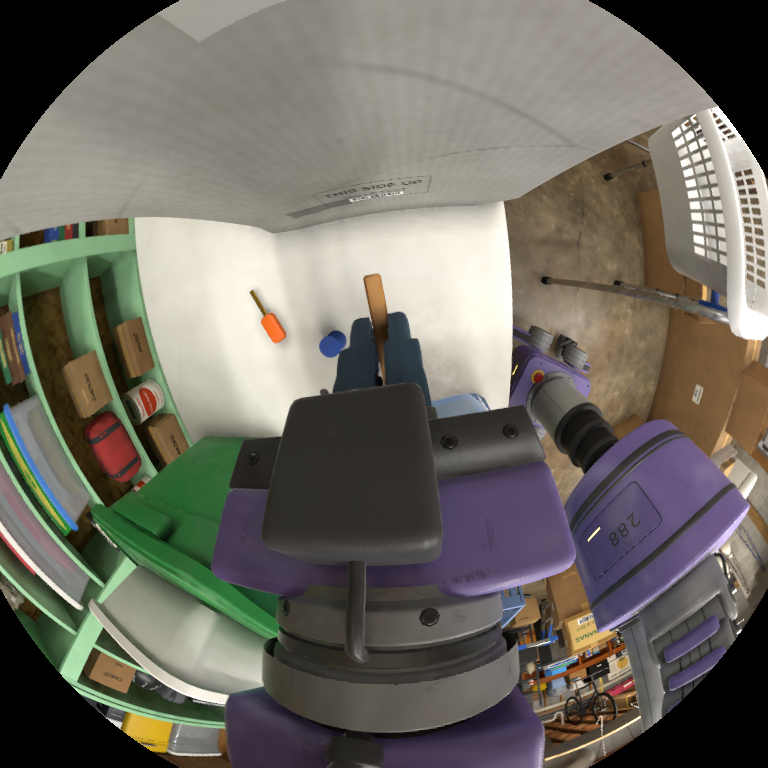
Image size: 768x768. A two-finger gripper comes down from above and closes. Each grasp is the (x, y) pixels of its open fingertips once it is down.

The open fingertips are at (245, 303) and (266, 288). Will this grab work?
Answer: No

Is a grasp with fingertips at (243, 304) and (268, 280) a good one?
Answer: No

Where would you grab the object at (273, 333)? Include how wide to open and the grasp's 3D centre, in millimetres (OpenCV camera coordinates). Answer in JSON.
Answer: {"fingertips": [[258, 321], [277, 306]], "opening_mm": 46, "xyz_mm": [-189, -114, 389]}

